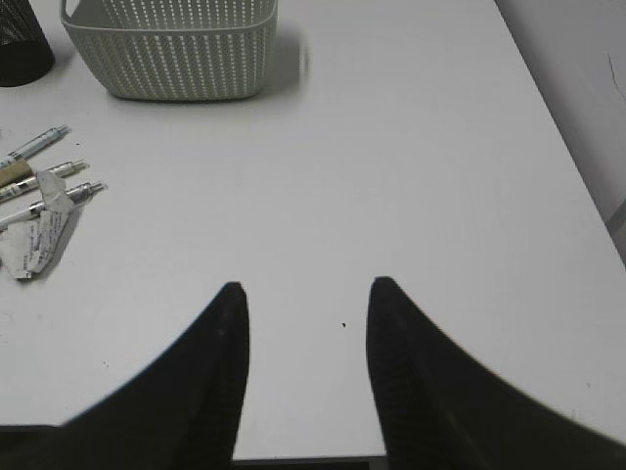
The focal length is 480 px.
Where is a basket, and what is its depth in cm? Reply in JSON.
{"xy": [165, 49], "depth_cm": 45.2}
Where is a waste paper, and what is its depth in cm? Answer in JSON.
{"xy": [34, 241], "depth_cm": 39.6}
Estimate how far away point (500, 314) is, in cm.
36.5
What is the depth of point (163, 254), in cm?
39.7
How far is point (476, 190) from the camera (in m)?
0.438
